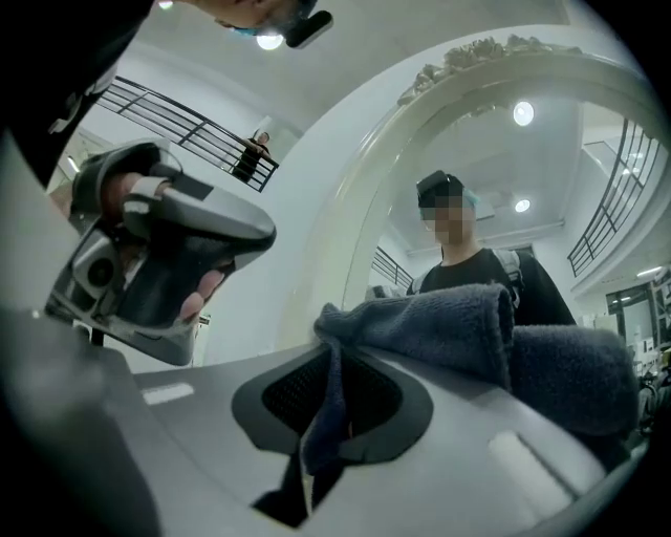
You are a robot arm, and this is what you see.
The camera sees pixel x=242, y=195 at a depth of 2057mm.
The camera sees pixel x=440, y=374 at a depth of 65mm.
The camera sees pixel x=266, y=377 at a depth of 61mm.
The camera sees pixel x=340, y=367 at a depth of 99mm.
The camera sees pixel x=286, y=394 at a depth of 65mm.
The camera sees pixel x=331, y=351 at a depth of 102mm.
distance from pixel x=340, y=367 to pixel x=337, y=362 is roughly 4mm
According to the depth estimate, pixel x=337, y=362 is 100mm from the camera.
